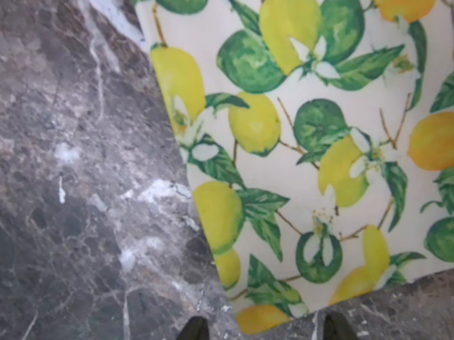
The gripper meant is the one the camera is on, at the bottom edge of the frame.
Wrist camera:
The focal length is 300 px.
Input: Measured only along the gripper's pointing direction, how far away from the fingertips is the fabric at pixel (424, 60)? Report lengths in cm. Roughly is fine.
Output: 5
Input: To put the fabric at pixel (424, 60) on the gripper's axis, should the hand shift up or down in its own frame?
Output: up
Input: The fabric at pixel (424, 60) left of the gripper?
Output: nope
